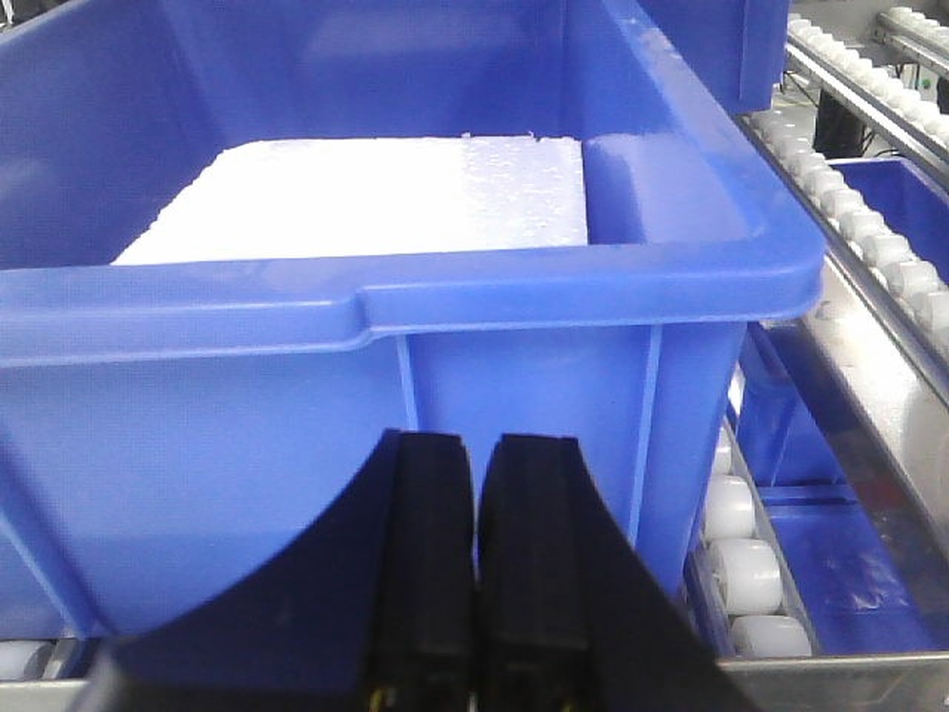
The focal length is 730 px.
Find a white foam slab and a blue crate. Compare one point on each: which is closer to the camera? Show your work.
White foam slab: at (372, 195), depth ≈ 44.1 cm
Blue crate: at (447, 297), depth ≈ 17.1 cm
Depths: 17.1 < 44.1
Answer: blue crate
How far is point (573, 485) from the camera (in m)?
0.100
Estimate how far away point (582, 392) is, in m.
0.213
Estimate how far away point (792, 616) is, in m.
0.290
